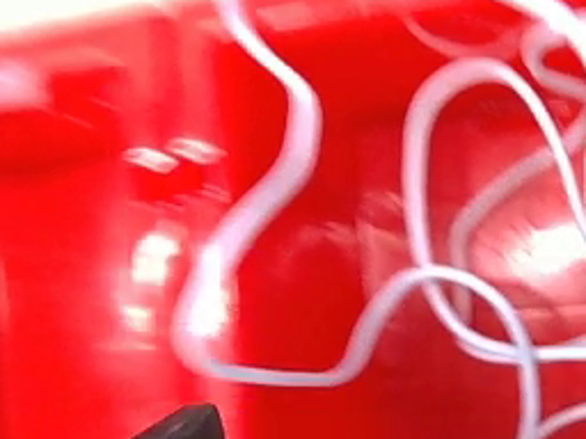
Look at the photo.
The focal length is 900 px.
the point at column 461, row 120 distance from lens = 235 millimetres.
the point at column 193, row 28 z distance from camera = 180 millimetres.
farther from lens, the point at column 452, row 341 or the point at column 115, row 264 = The point at column 115, row 264.
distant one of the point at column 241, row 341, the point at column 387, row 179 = The point at column 387, row 179.
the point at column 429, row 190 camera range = 236 millimetres.
